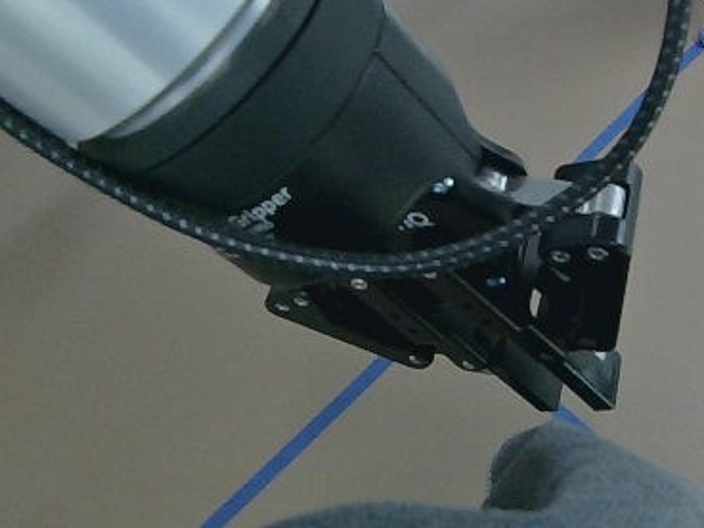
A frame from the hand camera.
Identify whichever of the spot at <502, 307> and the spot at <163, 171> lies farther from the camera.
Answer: spot at <502, 307>
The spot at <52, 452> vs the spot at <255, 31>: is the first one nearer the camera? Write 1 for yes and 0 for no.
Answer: 0
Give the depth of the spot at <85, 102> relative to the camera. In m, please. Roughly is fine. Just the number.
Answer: 0.18
